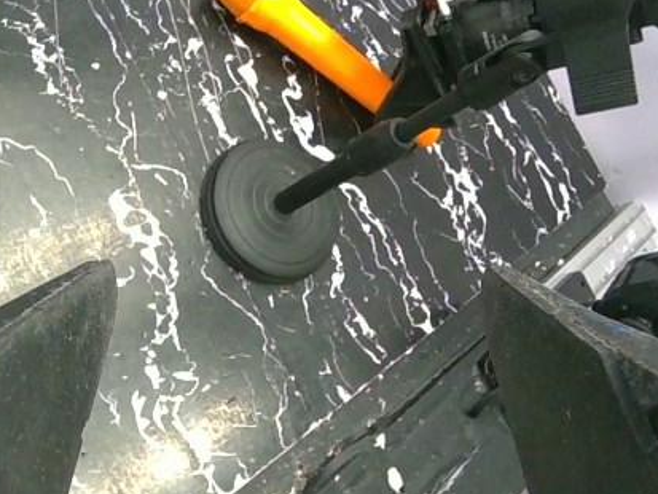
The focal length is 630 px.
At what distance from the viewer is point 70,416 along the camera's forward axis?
12.3cm

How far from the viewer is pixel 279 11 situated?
471 millimetres

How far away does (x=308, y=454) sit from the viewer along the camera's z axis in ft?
1.428

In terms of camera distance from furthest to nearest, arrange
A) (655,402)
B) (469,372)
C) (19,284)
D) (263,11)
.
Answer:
(469,372) > (263,11) > (19,284) > (655,402)

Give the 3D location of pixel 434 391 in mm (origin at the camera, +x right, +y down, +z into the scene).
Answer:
(84, 116, 517)

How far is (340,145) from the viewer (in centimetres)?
52.4

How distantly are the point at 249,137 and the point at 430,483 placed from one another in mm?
297

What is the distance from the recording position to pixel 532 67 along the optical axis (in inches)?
11.37

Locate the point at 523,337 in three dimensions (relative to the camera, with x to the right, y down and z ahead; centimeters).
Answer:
(3.8, 1.8, 12.6)

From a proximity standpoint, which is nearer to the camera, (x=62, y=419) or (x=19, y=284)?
(x=62, y=419)

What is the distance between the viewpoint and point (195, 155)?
439 mm

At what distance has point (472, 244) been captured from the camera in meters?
0.589

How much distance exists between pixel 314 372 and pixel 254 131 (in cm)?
18.5

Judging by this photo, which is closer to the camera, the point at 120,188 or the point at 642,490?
the point at 642,490

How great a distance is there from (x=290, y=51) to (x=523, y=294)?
435 millimetres

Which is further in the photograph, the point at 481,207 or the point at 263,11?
the point at 481,207

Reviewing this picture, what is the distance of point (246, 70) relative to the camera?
48.5cm

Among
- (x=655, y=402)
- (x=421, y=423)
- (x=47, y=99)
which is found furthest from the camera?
(x=421, y=423)

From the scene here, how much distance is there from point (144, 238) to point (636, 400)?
35.5 centimetres

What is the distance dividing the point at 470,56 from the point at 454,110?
12.4 centimetres

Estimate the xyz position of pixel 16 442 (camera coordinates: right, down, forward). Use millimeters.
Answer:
(-50, 31, 100)

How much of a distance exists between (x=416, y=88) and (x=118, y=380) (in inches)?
11.59

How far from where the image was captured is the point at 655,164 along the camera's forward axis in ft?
2.470
